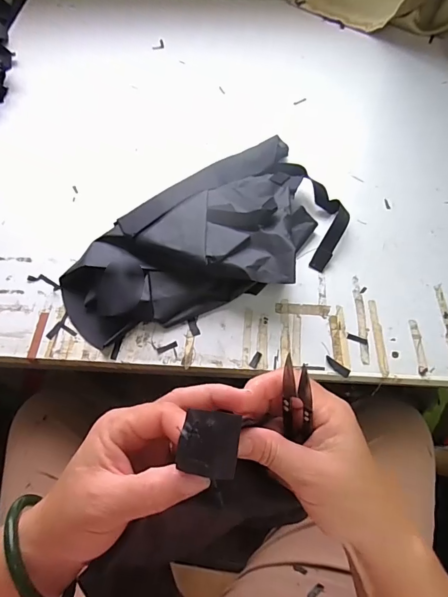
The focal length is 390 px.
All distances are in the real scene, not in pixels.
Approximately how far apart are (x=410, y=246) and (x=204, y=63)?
0.533 metres

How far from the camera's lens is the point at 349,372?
451 mm

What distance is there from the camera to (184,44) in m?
0.789

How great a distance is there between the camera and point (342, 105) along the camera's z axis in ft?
2.279

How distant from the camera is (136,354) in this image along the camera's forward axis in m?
0.468

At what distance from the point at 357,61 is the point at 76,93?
539 mm

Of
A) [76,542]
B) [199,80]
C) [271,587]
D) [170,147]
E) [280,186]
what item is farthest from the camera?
[199,80]

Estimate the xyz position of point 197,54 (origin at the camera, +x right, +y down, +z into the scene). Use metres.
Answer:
(-0.053, -0.483, 0.771)

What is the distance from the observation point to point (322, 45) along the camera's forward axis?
78.5 cm

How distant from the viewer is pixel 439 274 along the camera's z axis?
0.518 metres

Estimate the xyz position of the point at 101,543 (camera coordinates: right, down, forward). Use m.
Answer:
(-0.070, 0.140, 0.223)

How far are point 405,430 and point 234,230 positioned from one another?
33.8 cm

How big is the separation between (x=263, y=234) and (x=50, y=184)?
14.04 inches

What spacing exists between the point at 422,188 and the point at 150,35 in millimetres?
625

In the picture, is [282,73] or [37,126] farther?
[282,73]

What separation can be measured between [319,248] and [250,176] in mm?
142

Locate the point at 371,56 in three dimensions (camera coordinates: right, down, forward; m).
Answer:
(0.289, -0.472, 0.761)

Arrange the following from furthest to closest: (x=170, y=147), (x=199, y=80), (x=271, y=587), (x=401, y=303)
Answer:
1. (x=199, y=80)
2. (x=170, y=147)
3. (x=401, y=303)
4. (x=271, y=587)

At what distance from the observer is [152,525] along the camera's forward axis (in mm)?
232

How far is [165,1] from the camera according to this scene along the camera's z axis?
35.12 inches

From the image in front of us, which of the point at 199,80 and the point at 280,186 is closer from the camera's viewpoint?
the point at 280,186

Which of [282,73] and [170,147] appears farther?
[282,73]

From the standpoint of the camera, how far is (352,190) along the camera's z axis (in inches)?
23.45
